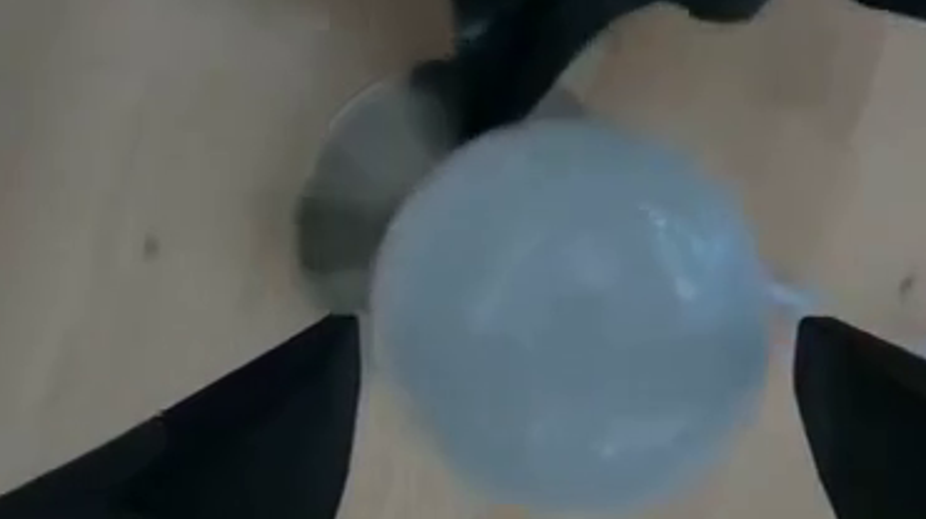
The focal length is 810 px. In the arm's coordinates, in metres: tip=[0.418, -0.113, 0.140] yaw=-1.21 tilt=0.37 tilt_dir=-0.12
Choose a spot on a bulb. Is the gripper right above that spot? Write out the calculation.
Bulb: pixel (570, 275)
Where the gripper would land: (550, 325)
Gap right in the image ≈ 0.003 m
Gap up in the image ≈ 0.007 m
Image right, in the arm's axes = (cos(yaw), sin(yaw)) = (cos(-1.21), sin(-1.21)) = (0.353, -0.936)
Image up, in the arm's axes = (-sin(yaw), cos(yaw)) = (0.936, 0.353)
Move = gap right * image right + gap up * image up = 0.003 * (0.353, -0.936) + 0.007 * (0.936, 0.353) = (0.008, 0.000) m
Target = tip + move = (0.418, -0.113) + (0.008, 0.000) = (0.426, -0.113) m
Length of the move = sqrt(0.008^2 + 0.000^2) = 0.008 m
Lined up (within 0.02 m)? 0.008 < 0.02, so yes
